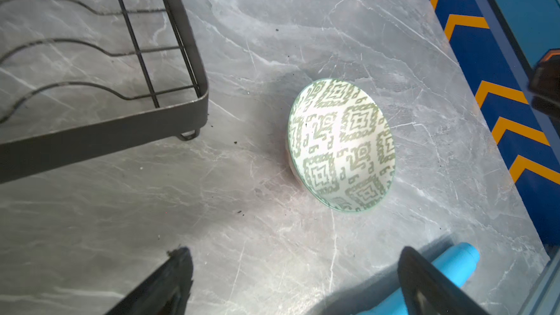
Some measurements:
Determine whether the pale green patterned bowl @ [339, 140] lies to the left or right of the gripper fingers in image coordinates. -> Right.
For a robot that picked up the dish rack @ [51, 148], which way would it carry it to reach the pale green patterned bowl @ [339, 140], left or right in the frame? -> Right.
Thinking about the dish rack @ [51, 148], would the pale green patterned bowl @ [339, 140] need to go farther away from the camera or closer to the camera to end up in the same spot? -> Closer.
up or down in the image to move the gripper away from the dish rack @ [51, 148]? -> Down.
